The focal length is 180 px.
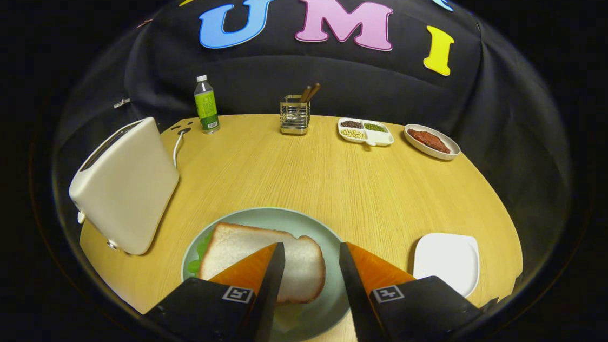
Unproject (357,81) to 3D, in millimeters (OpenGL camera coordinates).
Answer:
(189, 375, -549)

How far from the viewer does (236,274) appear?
0.289ft

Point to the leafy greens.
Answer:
(200, 254)

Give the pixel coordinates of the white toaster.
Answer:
[126, 186]

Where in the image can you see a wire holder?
(295, 116)

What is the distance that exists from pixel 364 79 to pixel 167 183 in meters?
0.681

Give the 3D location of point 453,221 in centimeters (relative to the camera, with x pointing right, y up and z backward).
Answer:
(28.2, -10.8, -23.4)

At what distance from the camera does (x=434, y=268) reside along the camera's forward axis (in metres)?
0.163

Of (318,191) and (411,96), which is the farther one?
(411,96)

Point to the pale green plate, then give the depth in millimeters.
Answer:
(321,229), 217 millimeters

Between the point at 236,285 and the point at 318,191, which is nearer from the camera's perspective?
the point at 236,285

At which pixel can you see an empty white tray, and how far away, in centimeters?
[448,259], 16.8 centimeters

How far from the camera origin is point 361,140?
435mm

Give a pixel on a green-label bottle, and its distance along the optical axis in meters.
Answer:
(206, 105), 0.448 meters

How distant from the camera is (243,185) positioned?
31.5 centimetres

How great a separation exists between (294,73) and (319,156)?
15.68 inches

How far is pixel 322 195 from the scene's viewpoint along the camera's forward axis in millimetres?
301

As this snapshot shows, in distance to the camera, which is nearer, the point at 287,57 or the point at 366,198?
the point at 366,198

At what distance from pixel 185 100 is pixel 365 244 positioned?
894mm

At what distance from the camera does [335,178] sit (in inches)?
13.28

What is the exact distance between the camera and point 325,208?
278mm

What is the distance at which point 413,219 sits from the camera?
250 millimetres

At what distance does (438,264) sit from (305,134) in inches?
18.29
